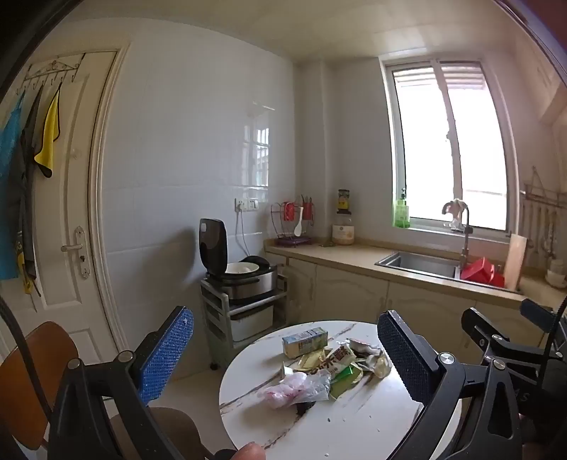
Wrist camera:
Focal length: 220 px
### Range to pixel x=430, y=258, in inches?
About 49 inches.

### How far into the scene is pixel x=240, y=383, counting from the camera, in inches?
The depth is 18 inches.

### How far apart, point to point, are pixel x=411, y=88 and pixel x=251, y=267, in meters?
approx 1.85 meters

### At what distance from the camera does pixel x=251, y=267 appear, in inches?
Pixel x=251, y=267 sits about 50 inches away.

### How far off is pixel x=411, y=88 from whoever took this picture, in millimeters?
Maybe 1254 millimeters.

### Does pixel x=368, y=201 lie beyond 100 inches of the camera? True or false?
False.

